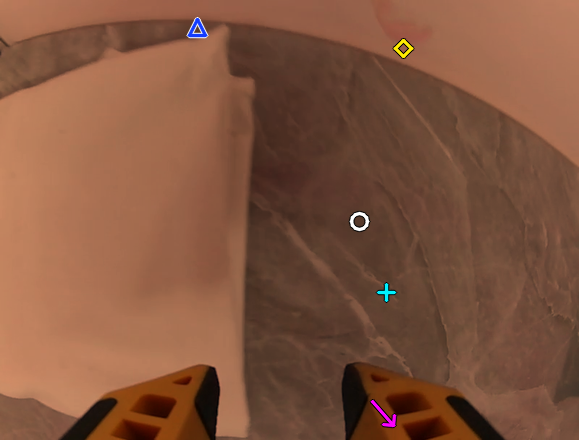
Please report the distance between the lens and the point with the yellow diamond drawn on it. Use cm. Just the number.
17.8
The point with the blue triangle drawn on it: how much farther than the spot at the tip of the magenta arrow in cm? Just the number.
12.2
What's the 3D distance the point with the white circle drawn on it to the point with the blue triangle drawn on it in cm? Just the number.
17.4
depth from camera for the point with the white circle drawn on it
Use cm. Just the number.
17.3
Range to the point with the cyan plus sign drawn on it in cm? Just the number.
17.1
